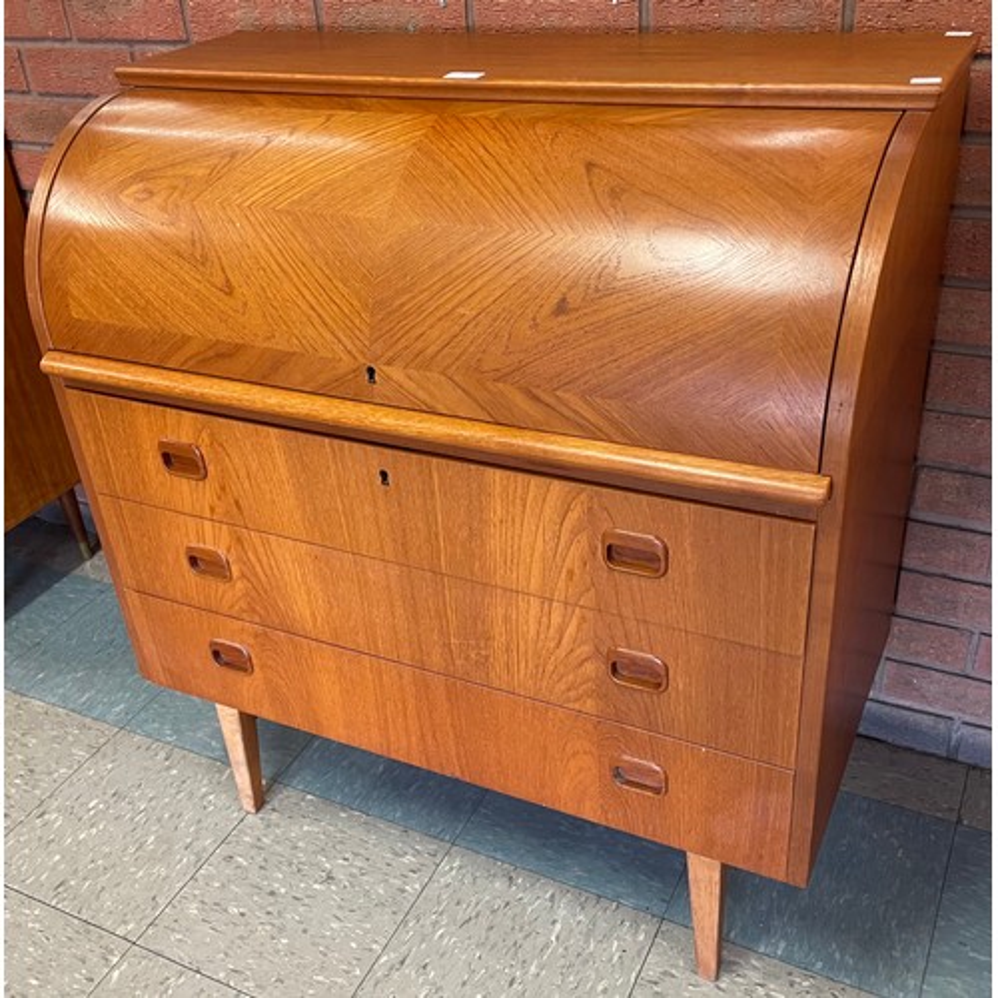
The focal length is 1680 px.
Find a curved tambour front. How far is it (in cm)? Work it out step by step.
Location: (474, 258)
Edges: (42, 228), (845, 282)
Apparent size = √((845 - 42)² + (282 - 228)²) = 805 px
Actual size ≈ 80.7 cm
Depth = focal length · actual size / apparent size = 1680 · 80.7 / 805 = 168.4 cm
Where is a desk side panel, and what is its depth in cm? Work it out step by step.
Location: (869, 456)
Edges: (803, 881), (953, 90)
Apparent size = √((953 - 803)² + (881 - 90)²) = 805 px
Actual size ≈ 80.9 cm
Depth = focal length · actual size / apparent size = 1680 · 80.9 / 805 = 168.8 cm
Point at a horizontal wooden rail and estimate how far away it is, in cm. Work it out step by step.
Location: (456, 436)
Edges: (42, 364), (827, 496)
Apparent size = √((827 - 42)² + (496 - 364)²) = 796 px
Actual size ≈ 79.8 cm
Depth = focal length · actual size / apparent size = 1680 · 79.8 / 796 = 168.4 cm
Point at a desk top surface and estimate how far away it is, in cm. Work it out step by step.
Location: (573, 68)
Edges: (124, 68), (957, 68)
Apparent size = 957 - 124 = 833 px
Actual size ≈ 88.7 cm
Depth = focal length · actual size / apparent size = 1680 · 88.7 / 833 = 178.9 cm
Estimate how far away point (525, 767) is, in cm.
193.7
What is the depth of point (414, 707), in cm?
198.0
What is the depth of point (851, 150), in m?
1.574
